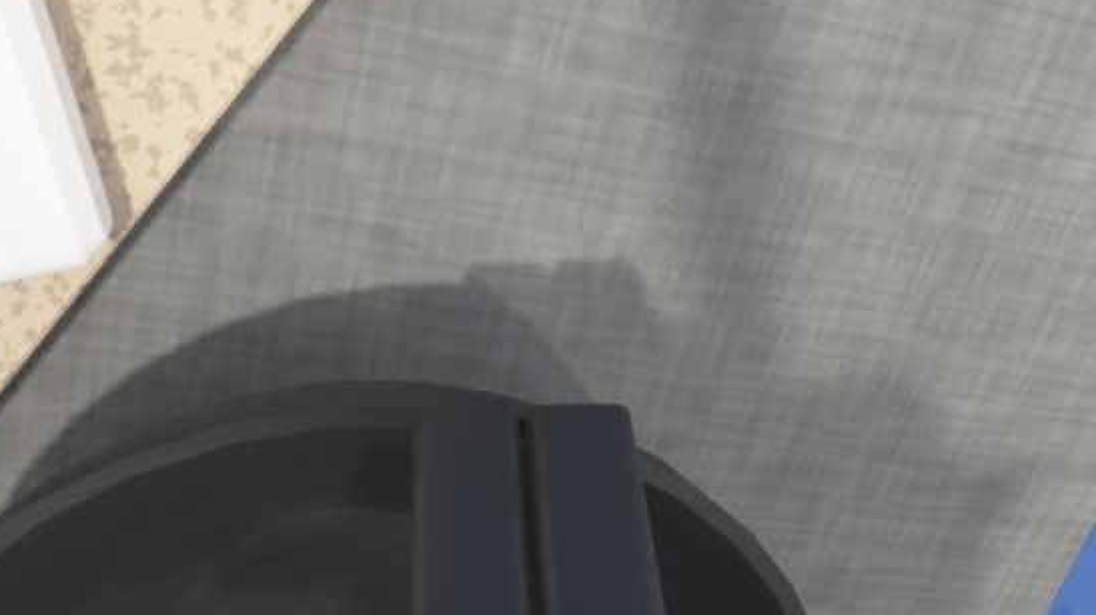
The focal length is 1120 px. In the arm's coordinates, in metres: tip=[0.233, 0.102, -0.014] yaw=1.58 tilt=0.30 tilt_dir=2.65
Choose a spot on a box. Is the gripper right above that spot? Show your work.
Box: pixel (143, 25)
Where the gripper would land: (511, 424)
Error right in the picture ≈ -0.045 m
Error up in the picture ≈ 0.052 m
Picture right, in the arm's axes = (cos(yaw), sin(yaw)) = (cos(1.58), sin(1.58)) = (-0.009, 1.000)
Picture up, in the arm's axes = (-sin(yaw), cos(yaw)) = (-1.000, -0.009)
Move = error right × picture right + error up × picture up = -0.045 × (-0.009, 1.000) + 0.052 × (-1.000, -0.009) = (-0.052, -0.045) m
Target = tip + move = (0.233, 0.102) + (-0.052, -0.045) = (0.181, 0.057) m
Length of the move = √((-0.052)² + (-0.045)²) = 0.069 m
Lined up (within 0.02 m)? 0.069 ≥ 0.02, so no
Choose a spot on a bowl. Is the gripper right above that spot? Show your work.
Bowl: pixel (265, 587)
Where the gripper would land: (511, 424)
Error right in the picture ≈ -0.038 m
Error up in the picture ≈ -0.060 m
Picture right, in the arm's axes = (cos(yaw), sin(yaw)) = (cos(1.58), sin(1.58)) = (-0.009, 1.000)
Picture up, in the arm's axes = (-sin(yaw), cos(yaw)) = (-1.000, -0.009)
Move = error right × picture right + error up × picture up = -0.038 × (-0.009, 1.000) + (-0.060) × (-1.000, -0.009) = (0.060, -0.037) m
Target = tip + move = (0.233, 0.102) + (0.060, -0.037) = (0.293, 0.065) m
Length of the move = √(0.060² + (-0.037)²) = 0.070 m
Lined up (within 0.02 m)? 0.070 ≥ 0.02, so no
